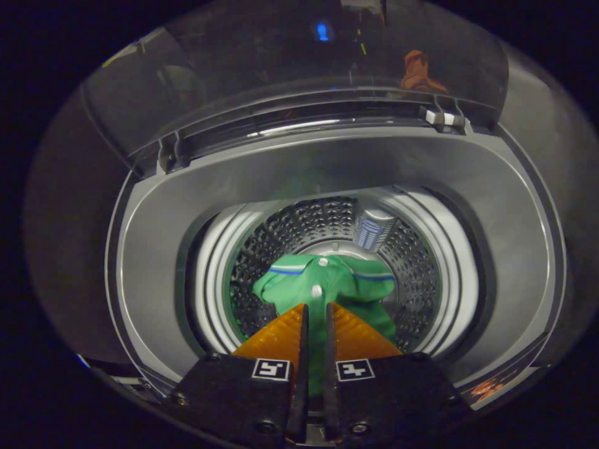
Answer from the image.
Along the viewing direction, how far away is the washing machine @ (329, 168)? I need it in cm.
Looks like 13.2 centimetres.

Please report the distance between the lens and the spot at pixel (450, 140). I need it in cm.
It's 9.8 centimetres away.

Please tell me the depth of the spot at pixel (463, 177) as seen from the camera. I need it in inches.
4.5 inches from the camera.

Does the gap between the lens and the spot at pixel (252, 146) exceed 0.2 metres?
No

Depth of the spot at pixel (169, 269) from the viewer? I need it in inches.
Close to 6.3 inches.

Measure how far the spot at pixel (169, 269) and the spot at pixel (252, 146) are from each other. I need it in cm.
Approximately 14.8 centimetres.

